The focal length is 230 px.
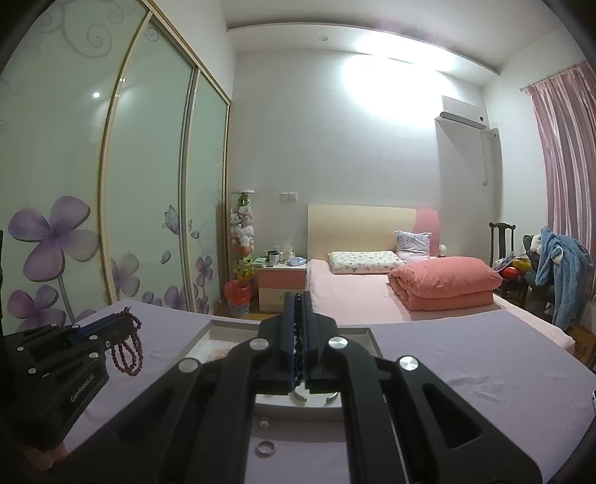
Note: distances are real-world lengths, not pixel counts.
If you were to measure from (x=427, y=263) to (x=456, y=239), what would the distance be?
4.699ft

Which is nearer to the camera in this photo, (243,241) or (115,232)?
(115,232)

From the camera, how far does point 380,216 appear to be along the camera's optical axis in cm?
224.1

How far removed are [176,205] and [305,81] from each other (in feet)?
6.489

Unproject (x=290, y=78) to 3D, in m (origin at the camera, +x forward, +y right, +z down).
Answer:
(2.156, -0.077, -1.906)

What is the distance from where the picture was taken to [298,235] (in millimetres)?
2380

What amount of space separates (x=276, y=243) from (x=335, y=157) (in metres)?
1.102

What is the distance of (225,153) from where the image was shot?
228.7 centimetres

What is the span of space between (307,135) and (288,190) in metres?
0.633

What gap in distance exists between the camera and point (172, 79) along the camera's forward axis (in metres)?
1.095

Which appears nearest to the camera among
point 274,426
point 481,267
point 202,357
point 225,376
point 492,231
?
point 225,376

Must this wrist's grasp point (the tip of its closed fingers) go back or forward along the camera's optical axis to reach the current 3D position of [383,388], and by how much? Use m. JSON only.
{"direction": "back", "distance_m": 0.064}

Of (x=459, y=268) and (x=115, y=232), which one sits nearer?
(x=115, y=232)

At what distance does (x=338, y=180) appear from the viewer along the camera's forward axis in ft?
7.498

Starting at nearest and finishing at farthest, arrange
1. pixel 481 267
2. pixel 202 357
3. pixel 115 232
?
pixel 202 357
pixel 115 232
pixel 481 267

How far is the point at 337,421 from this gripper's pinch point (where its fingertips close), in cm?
21.6

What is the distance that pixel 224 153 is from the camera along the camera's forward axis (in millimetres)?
2240

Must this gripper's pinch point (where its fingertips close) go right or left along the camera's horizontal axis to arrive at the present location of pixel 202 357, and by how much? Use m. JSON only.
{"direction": "left", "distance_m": 0.172}

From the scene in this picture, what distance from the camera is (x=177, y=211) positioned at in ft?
4.879

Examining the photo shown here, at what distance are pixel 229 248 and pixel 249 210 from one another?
1.647 feet

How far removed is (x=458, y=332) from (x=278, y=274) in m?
1.776

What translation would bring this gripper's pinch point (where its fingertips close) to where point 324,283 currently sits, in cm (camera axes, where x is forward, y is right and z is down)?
(155.8, 20.5, 26.3)

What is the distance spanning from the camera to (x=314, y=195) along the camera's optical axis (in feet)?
7.617

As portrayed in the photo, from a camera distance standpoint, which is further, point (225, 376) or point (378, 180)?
point (378, 180)

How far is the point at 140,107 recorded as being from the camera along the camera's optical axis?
87.9 centimetres

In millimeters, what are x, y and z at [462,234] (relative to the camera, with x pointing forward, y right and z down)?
(2248, 2010, -104)

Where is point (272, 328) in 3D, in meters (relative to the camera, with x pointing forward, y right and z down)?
(0.092, -0.010, 0.036)
